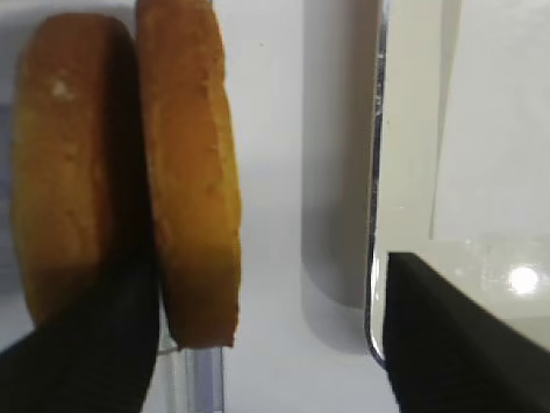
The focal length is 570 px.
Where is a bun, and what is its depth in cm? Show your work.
Pixel: (195, 200)
Edges: (147, 172), (235, 162)
Apparent span = √((235 − 147)² + (172 − 162)²) = 89 px
Real span ≈ 1.8 cm
Distance from the camera = focal length × real span ÷ apparent span = 570 × 1.8 ÷ 89 = 11.5 cm
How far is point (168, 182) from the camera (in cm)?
11.5
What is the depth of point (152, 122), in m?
0.116
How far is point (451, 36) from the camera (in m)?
0.212
